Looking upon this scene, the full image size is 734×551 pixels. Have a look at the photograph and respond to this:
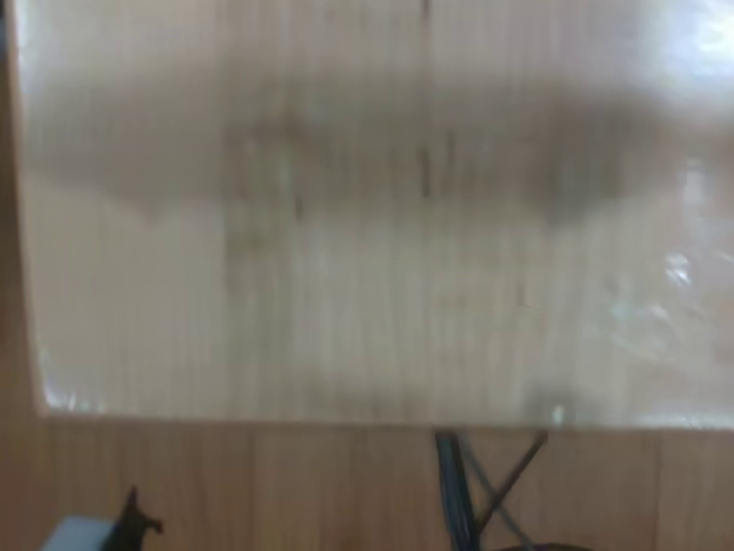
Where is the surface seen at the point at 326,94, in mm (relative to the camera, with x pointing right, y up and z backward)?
(-9, 39, -230)

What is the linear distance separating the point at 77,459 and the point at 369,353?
2.223 ft

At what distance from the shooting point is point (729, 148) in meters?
0.222

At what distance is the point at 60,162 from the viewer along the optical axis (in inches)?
9.43

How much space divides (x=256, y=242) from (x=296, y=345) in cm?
2.5

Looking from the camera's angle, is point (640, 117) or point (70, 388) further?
point (70, 388)

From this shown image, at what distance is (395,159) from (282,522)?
2.178ft

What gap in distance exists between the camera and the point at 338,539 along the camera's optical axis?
0.849 meters

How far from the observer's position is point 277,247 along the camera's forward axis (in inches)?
9.36

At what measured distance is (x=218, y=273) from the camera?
240 mm

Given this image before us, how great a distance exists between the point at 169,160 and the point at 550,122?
3.28 inches

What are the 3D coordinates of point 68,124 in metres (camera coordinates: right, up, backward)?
(-0.065, 0.033, -0.238)

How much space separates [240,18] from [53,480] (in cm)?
71.1

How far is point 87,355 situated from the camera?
24.8cm

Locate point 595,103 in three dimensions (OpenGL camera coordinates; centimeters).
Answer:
(4.9, 3.7, -22.3)

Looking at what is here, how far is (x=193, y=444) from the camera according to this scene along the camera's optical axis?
0.854 m

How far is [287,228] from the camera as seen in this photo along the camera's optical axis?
0.237 meters

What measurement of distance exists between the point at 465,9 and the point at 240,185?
0.203ft

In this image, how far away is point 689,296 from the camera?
22.9 cm
